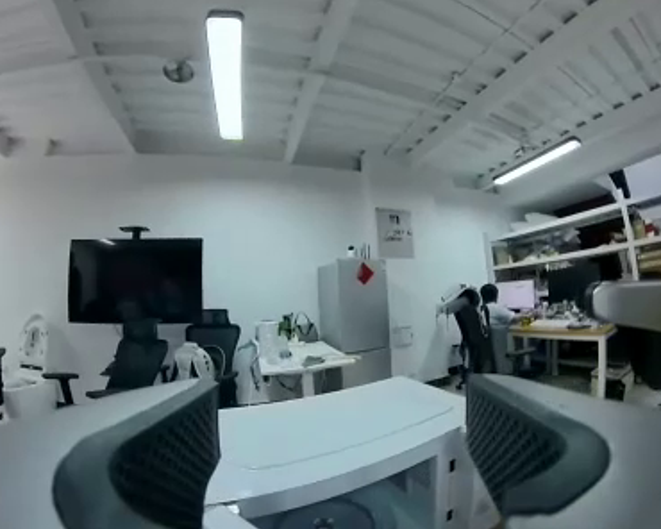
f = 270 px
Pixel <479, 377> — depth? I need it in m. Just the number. 0.08
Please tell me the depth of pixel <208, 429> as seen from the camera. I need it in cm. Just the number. 7
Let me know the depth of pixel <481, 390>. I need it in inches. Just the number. 3
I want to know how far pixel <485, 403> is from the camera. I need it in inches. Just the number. 3
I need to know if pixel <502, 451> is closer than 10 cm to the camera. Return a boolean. true
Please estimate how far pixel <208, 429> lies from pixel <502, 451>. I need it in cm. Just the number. 9
